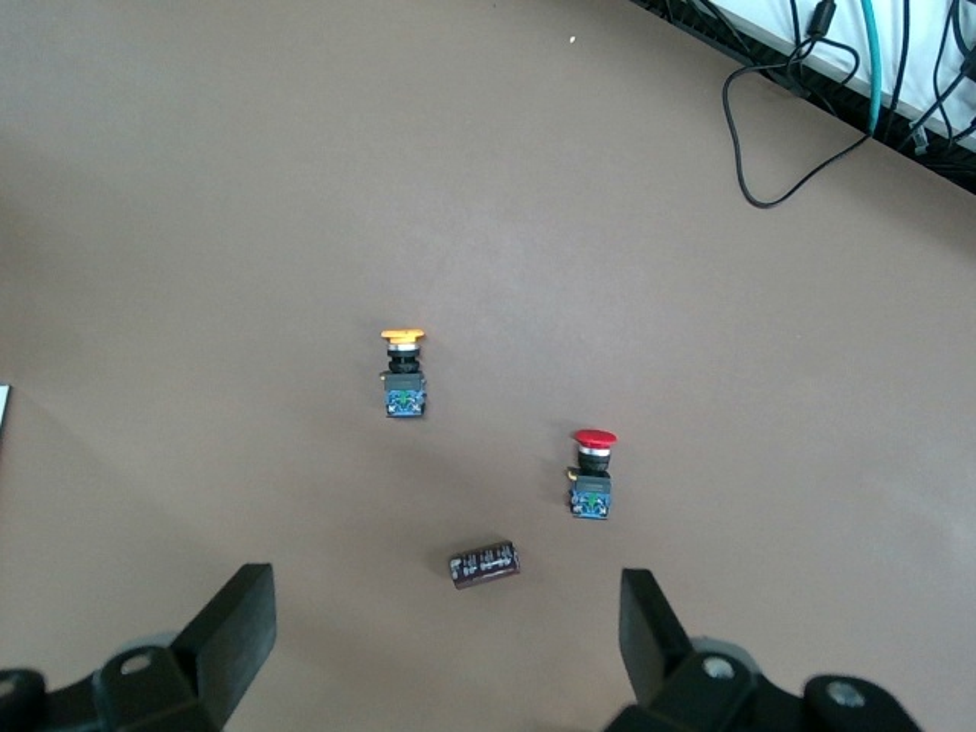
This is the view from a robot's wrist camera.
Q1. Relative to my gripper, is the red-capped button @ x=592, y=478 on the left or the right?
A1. Right.

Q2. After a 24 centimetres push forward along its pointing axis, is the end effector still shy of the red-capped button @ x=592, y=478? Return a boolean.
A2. True

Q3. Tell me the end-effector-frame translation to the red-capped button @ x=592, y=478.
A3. Right 10.5 centimetres / down 8.2 centimetres / forward 36.3 centimetres.

